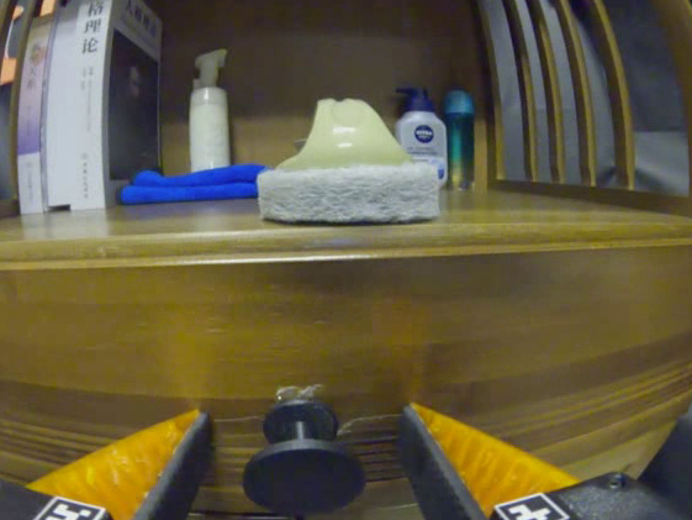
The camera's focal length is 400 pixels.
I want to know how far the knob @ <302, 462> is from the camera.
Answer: approximately 102 mm
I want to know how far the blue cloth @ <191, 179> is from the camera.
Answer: approximately 311 mm
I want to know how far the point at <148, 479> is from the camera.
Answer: approximately 85 mm
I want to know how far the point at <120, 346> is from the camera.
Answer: approximately 122 mm
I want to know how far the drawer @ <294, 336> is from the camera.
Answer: approximately 130 mm
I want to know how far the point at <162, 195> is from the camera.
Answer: approximately 297 mm
